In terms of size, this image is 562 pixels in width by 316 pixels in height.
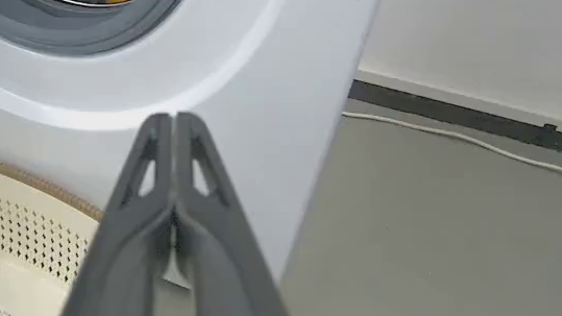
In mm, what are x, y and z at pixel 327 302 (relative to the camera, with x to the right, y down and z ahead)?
(56, 187, 715)

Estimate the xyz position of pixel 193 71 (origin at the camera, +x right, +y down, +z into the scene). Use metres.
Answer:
(-0.077, -0.076, 0.447)

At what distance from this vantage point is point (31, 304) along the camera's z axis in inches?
23.65

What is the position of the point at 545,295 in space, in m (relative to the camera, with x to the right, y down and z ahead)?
(0.349, 0.183, 0.800)

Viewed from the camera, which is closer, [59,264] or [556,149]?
[59,264]

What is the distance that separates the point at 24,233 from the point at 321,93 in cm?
42.1

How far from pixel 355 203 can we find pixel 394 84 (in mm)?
270

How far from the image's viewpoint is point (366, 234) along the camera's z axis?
0.813m

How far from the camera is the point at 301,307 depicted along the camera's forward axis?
2.299ft

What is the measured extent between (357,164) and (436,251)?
0.608ft

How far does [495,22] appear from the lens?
899mm

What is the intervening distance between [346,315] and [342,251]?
9.9 cm

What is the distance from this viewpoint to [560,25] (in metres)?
0.883

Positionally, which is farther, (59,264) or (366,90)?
(366,90)

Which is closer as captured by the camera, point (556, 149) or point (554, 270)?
point (554, 270)

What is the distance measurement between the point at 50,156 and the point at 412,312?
0.501 metres

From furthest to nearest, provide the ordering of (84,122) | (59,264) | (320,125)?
(59,264) → (84,122) → (320,125)

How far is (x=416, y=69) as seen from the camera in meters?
0.981

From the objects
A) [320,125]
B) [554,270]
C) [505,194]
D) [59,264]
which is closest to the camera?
[320,125]

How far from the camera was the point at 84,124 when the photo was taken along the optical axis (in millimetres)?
501

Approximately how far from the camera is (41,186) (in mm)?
554

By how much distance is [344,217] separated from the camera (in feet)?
2.720

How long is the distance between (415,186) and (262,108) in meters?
0.528
